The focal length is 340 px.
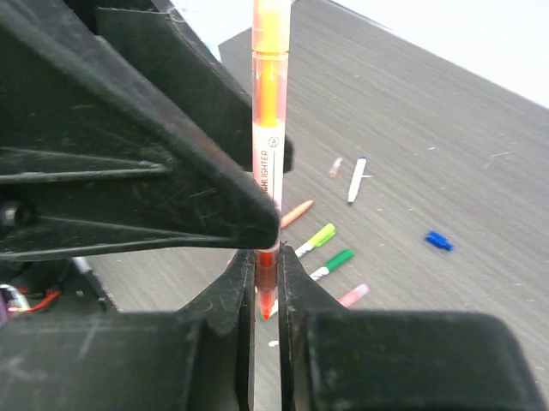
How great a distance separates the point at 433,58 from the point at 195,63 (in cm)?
66.7

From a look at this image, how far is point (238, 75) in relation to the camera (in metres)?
0.640

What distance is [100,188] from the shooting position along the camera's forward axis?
3.50 inches

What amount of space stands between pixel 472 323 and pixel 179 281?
0.428 metres

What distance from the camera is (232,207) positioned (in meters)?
0.093

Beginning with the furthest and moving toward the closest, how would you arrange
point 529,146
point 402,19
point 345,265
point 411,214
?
point 402,19 → point 529,146 → point 411,214 → point 345,265

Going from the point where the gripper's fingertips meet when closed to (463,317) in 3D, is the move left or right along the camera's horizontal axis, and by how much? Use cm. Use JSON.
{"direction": "right", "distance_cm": 2.2}

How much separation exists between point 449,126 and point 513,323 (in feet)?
1.026

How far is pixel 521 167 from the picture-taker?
49.5cm

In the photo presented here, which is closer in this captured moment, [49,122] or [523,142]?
[49,122]

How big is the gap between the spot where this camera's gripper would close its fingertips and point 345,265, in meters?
0.302

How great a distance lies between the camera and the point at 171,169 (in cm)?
8.5

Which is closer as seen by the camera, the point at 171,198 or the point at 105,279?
the point at 171,198

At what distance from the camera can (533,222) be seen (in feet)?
1.468

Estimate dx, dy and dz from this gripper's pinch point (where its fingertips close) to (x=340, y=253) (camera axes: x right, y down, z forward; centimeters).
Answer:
(9.2, 3.8, 28.3)

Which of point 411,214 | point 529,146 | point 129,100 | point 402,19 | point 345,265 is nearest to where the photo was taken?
point 129,100

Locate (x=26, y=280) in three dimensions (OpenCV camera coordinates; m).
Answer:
(-0.286, 0.083, 0.391)

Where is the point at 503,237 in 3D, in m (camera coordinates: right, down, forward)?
(0.306, 0.037, 0.438)

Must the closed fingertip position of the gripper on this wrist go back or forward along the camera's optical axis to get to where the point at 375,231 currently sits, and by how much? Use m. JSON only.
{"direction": "forward", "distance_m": 0.303}

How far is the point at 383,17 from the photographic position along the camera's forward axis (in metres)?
0.716

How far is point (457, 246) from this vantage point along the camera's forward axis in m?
0.435

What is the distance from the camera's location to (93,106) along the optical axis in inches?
2.96

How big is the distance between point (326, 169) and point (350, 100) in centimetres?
16.0

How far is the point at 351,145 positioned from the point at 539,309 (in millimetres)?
322

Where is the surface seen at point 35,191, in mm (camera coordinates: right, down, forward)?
(-63, -5, 89)

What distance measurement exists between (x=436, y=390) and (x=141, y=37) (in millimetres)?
124

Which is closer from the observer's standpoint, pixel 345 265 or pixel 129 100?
pixel 129 100
